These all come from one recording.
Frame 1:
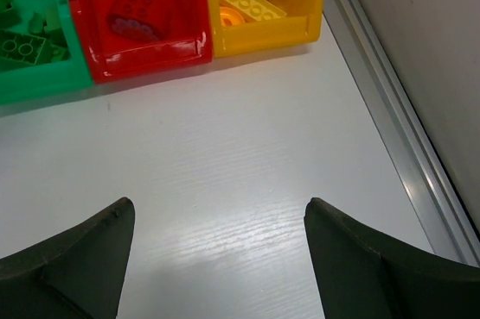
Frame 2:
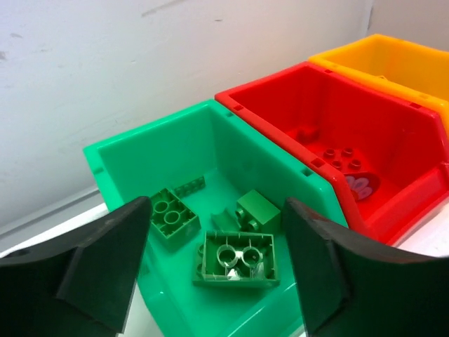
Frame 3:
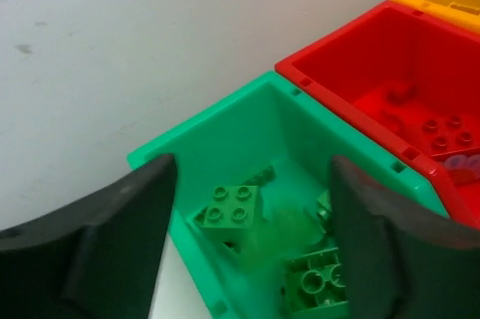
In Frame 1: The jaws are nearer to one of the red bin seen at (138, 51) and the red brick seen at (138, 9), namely the red bin.
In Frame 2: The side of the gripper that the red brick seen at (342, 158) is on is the right.
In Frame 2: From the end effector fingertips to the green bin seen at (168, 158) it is 11.1 centimeters.
